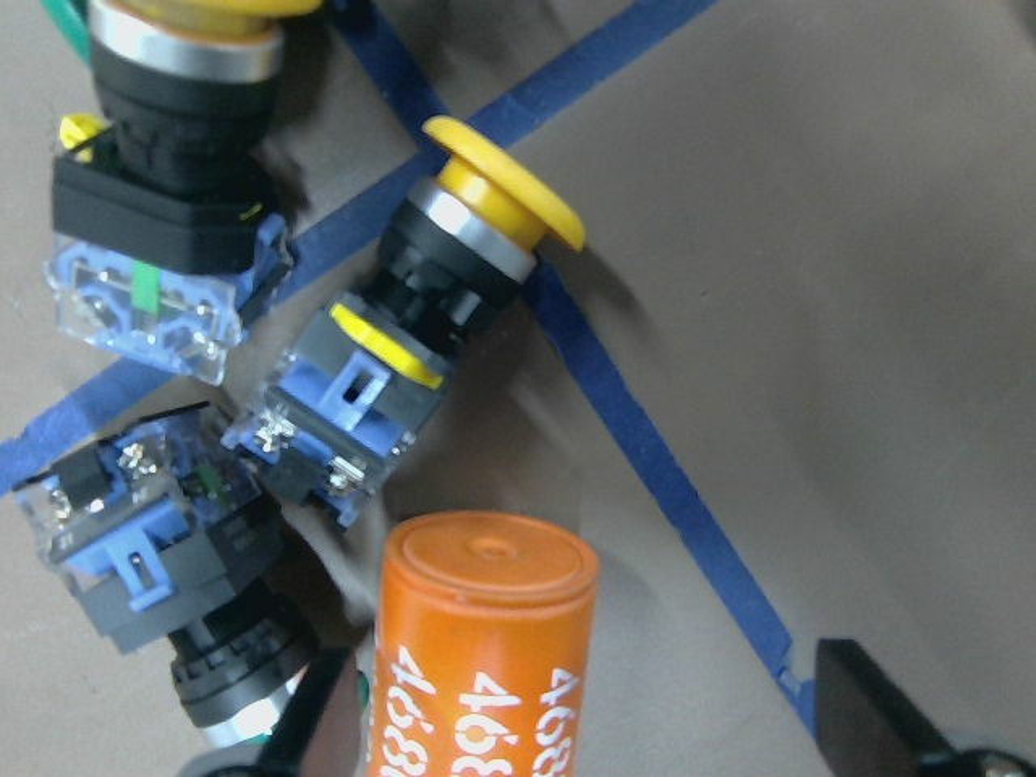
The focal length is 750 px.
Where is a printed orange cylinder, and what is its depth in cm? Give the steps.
Location: (486, 648)
Opposite edges: (376, 639), (588, 656)
Apparent span = sqrt((588 - 376)**2 + (656 - 639)**2) = 213 px
Actual span ~ 4.2 cm
Distance from the camera = focal length * actual span / apparent span = 750 * 4.2 / 213 = 14.8 cm
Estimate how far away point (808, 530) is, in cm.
18.8
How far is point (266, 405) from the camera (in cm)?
14.2
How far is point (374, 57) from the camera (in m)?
0.16
